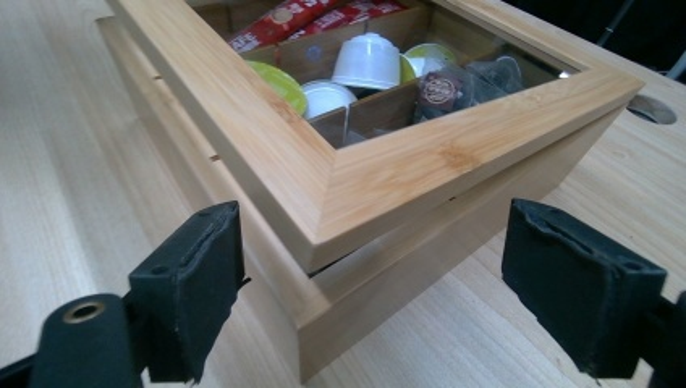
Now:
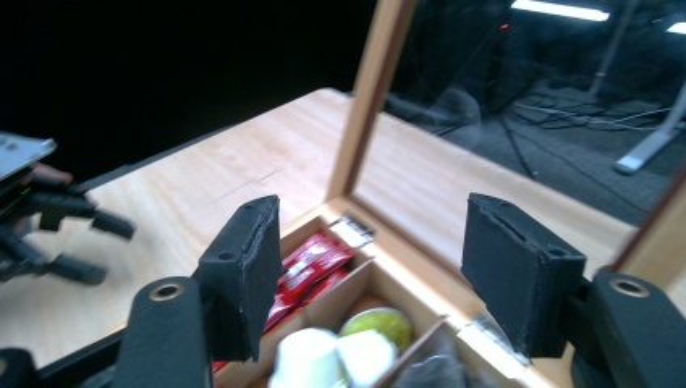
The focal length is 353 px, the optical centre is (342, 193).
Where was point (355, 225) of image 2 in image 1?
out of view
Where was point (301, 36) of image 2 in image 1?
out of view
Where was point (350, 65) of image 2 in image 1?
out of view
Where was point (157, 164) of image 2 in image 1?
out of view
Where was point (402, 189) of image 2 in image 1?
out of view
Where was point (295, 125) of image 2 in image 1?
out of view
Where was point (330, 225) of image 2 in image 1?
out of view
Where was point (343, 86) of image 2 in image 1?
out of view
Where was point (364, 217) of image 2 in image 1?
out of view
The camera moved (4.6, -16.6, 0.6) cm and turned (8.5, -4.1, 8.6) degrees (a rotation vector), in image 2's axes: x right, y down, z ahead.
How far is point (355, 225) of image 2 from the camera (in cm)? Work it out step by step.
Same point in image 1: out of view, so can't triangulate
Estimated depth: about 30.2 cm
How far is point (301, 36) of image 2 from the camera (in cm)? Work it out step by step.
Same point in image 1: out of view, so can't triangulate
Estimated depth: about 129.2 cm
